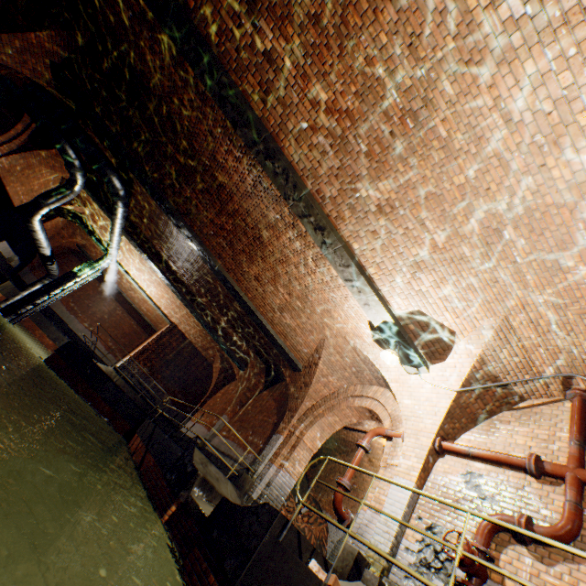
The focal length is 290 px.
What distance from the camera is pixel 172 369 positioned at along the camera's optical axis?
17406 millimetres

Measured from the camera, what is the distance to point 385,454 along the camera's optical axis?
22.8 feet

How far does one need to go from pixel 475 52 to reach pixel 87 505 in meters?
14.8

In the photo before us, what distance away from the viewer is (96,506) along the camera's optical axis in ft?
30.2

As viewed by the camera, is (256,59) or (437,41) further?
(256,59)

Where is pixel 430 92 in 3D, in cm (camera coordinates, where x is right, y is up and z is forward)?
(186, 270, 396)

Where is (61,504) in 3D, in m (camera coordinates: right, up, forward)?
(-9.19, -8.39, 11.65)

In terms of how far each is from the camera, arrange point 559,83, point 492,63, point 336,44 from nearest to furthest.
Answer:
point 559,83 < point 492,63 < point 336,44

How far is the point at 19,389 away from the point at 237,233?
11.7 m

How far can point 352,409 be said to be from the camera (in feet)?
30.6

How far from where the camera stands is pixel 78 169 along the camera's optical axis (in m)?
10.9

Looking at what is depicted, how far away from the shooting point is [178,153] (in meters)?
8.06

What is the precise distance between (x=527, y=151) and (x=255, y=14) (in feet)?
14.6

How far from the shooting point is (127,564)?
233 inches

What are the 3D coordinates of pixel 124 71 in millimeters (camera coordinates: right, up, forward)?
(-4270, 5589, 7406)

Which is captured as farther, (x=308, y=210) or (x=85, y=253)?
(x=85, y=253)

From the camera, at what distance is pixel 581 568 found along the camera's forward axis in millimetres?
3729

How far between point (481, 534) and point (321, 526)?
31.2 feet

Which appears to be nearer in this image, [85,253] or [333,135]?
[333,135]

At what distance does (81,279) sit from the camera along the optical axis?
51.5 feet

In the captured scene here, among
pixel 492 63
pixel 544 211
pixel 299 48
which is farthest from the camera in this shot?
pixel 299 48

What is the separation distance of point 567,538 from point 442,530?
172 centimetres

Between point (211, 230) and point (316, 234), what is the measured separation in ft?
14.3
